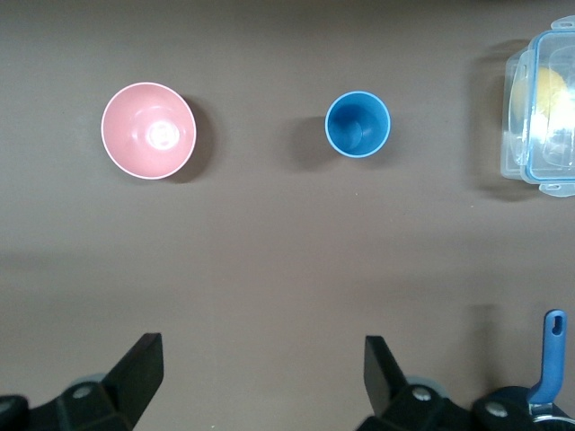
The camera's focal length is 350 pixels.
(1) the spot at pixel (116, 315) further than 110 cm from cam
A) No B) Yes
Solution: A)
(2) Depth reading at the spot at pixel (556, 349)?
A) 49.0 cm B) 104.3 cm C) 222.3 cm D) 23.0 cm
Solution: A)
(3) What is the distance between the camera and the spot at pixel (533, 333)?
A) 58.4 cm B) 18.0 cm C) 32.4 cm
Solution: A)
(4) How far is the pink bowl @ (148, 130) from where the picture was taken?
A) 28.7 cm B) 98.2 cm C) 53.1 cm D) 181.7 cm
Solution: C)
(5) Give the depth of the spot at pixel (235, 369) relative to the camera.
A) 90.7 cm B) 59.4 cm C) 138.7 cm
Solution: B)
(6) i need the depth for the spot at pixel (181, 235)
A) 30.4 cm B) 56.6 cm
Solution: B)
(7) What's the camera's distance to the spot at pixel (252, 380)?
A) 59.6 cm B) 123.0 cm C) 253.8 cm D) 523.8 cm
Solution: A)
